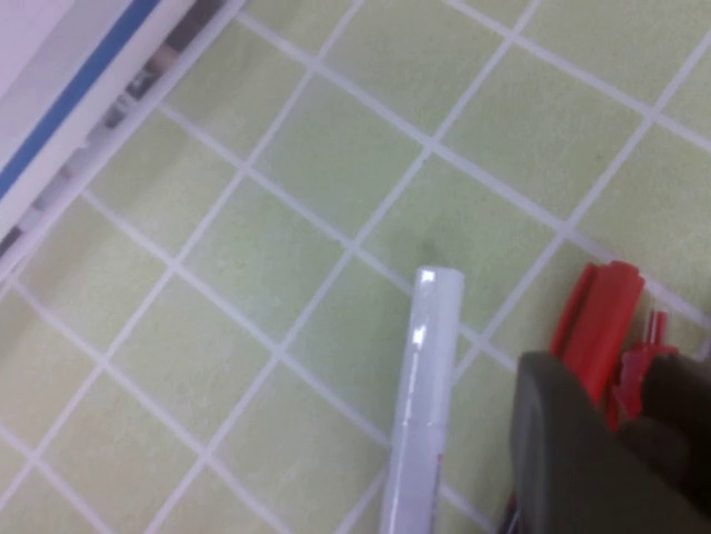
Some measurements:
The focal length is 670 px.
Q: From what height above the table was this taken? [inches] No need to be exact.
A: 8
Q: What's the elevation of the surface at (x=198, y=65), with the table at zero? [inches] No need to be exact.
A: 0
